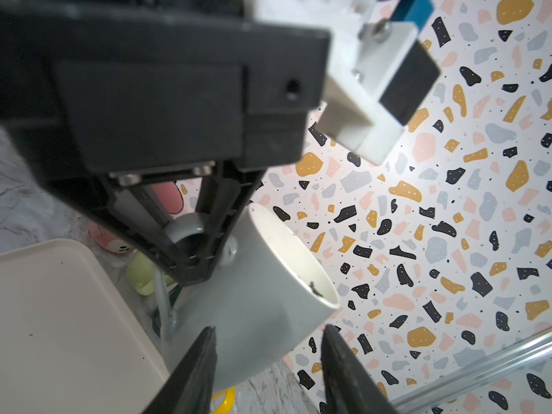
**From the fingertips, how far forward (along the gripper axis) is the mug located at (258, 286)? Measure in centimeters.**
About 2.6 centimeters.

